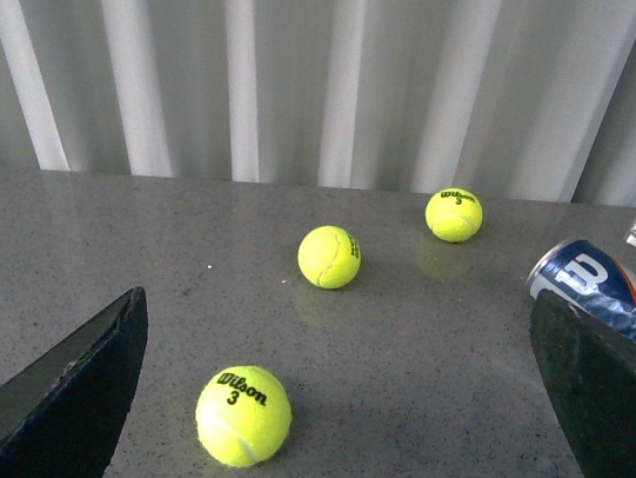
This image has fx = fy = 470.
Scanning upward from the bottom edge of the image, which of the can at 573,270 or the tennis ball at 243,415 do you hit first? the tennis ball
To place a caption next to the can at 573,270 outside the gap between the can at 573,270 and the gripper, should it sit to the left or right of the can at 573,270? right
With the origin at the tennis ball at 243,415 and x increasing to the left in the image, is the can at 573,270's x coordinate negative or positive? negative
